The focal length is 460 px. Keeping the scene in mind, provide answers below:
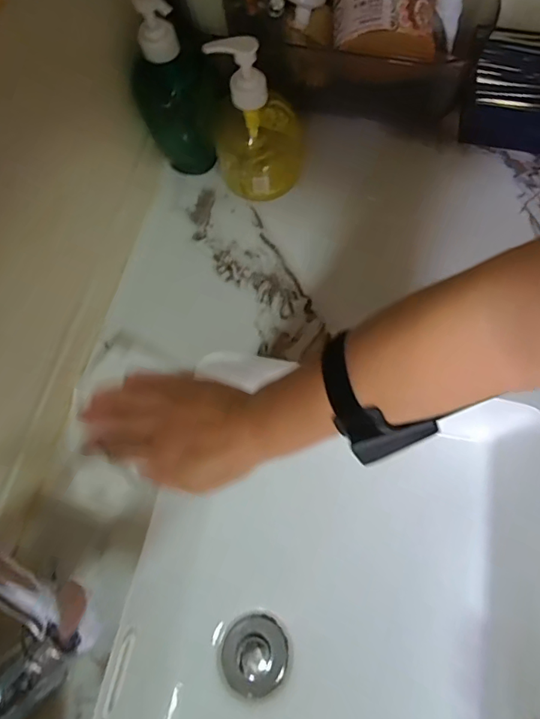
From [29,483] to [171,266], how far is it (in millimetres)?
235

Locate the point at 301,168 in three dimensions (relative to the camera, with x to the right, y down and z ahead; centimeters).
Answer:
(3.3, -20.5, 46.5)

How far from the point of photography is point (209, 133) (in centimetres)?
44.8

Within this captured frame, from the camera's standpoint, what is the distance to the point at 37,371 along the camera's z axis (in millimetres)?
467

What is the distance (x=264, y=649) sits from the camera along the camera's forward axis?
50.4 centimetres

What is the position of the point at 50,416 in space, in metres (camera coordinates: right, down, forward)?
(-0.192, 0.043, 0.453)

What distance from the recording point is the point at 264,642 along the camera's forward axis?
50.6 centimetres

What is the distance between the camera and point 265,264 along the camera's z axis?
46.3 cm

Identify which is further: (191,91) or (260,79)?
(191,91)

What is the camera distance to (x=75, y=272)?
1.630ft

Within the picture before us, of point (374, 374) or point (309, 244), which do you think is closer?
point (374, 374)

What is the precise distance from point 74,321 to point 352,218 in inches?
12.04

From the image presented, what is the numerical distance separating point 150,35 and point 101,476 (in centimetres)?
35.5

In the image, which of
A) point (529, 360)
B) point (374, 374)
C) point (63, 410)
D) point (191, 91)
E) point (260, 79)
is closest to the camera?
point (529, 360)

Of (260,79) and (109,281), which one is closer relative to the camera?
(260,79)

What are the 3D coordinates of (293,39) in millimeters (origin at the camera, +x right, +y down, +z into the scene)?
(21, -303, 389)

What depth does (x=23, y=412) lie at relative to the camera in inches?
17.65

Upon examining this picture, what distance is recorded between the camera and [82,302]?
0.496 m

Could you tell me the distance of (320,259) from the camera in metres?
0.501

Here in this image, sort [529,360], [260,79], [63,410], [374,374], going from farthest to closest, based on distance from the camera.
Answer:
1. [63,410]
2. [260,79]
3. [374,374]
4. [529,360]

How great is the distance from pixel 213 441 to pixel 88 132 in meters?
0.338

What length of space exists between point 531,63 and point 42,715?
2.373 ft

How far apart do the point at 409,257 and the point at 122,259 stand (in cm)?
31.0
